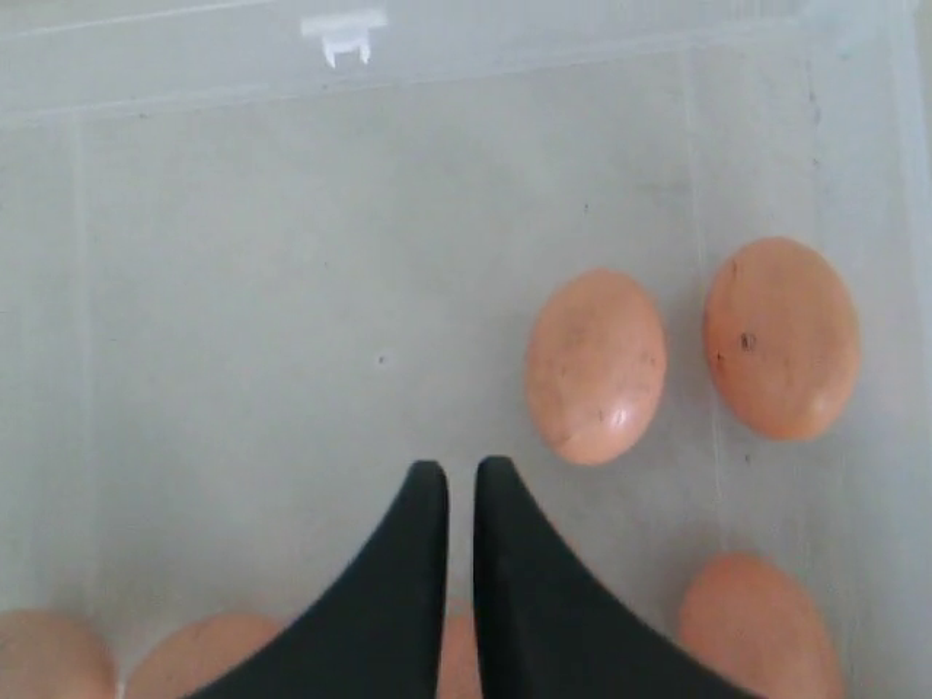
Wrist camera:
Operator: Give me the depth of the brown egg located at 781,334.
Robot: 20.5 cm
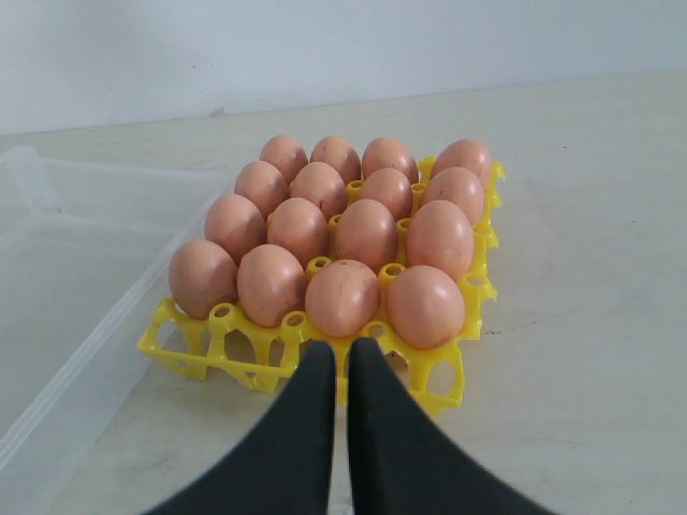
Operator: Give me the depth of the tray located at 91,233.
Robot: 48.3 cm
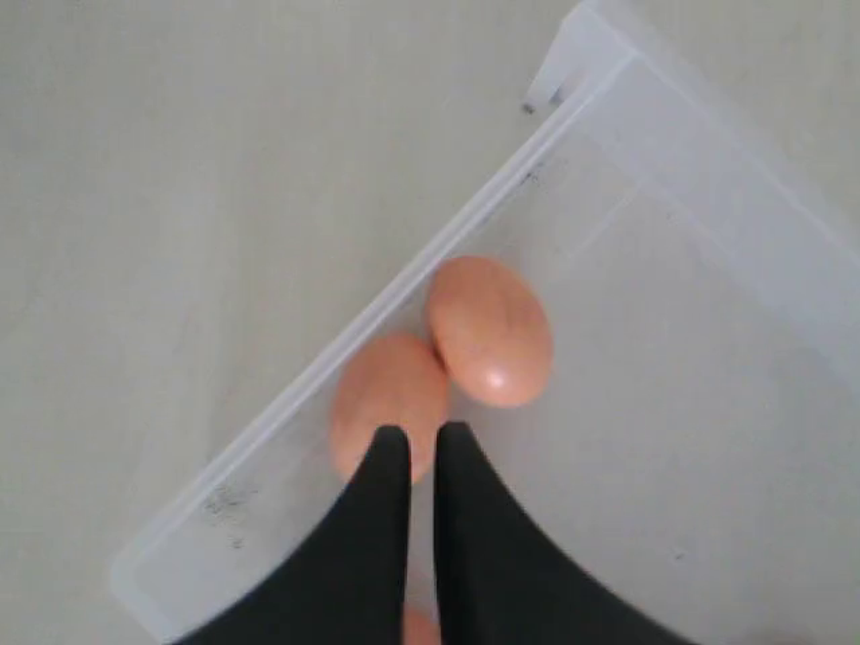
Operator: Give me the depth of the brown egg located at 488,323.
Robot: 23.3 cm
